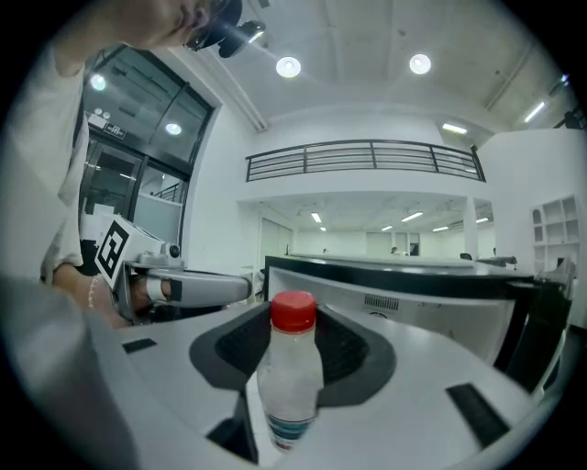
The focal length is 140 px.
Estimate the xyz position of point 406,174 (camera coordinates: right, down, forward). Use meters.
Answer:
(2.238, -1.221, 2.220)

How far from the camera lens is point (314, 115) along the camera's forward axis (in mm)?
3120

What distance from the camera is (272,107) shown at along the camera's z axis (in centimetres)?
297.3

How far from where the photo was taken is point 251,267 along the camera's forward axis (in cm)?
391.4

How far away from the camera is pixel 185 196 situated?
2.140 m

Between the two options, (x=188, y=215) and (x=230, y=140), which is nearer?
(x=188, y=215)

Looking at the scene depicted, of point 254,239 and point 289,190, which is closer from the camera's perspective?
point 289,190

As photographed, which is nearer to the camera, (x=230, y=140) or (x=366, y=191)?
(x=366, y=191)

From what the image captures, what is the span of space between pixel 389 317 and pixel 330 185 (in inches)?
105.03

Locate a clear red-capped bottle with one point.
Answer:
(291, 386)

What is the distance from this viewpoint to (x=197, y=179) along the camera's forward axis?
2103 mm

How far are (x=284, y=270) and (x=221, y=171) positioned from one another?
323.0cm

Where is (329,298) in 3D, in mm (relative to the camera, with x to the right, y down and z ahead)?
(105, 204, 408)

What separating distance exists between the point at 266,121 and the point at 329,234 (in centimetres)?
535.7

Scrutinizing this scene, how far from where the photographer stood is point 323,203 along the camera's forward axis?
3570 mm

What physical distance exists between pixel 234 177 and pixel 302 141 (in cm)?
192.7

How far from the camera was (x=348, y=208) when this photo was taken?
3969 millimetres

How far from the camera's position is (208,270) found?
95.08 inches
